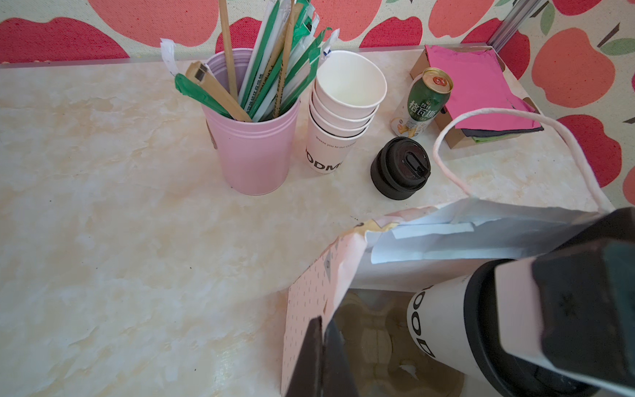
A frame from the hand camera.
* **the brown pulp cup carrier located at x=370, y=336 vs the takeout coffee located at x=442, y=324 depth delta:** 105 millimetres
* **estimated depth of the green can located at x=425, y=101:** 395 millimetres
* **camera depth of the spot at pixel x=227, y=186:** 376 millimetres
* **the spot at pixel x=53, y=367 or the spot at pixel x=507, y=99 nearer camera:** the spot at pixel x=53, y=367
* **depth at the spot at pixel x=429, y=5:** 563 millimetres
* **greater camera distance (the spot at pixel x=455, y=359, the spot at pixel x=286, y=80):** the spot at pixel x=286, y=80
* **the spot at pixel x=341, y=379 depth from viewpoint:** 65 millimetres
